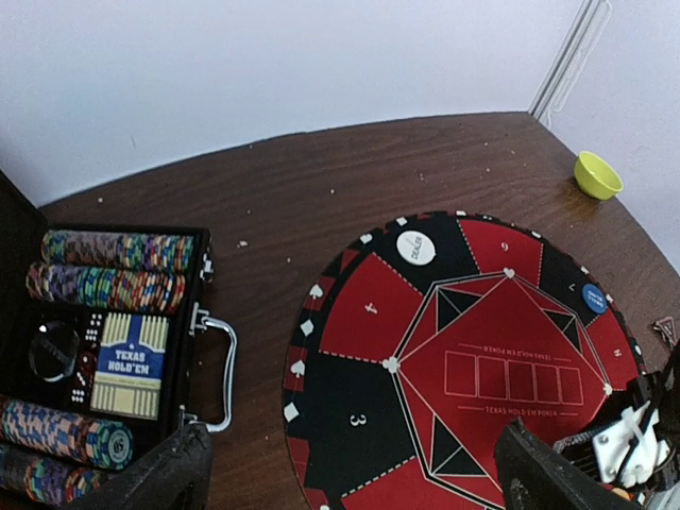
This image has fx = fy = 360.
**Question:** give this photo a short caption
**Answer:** a texas hold'em poker set laid out on a dark wooden table.

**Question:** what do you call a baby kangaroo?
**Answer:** a baby kangaroo is called a joey.

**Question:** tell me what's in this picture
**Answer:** there's an open case of poker chips, cards and dice next to a round red and black poker mat on a wooden table, with a small yellow-green bowl near the far edge.

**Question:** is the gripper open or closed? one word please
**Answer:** open

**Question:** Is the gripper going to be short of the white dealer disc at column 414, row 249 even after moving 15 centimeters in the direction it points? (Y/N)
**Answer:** Y

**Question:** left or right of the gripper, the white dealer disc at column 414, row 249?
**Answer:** right

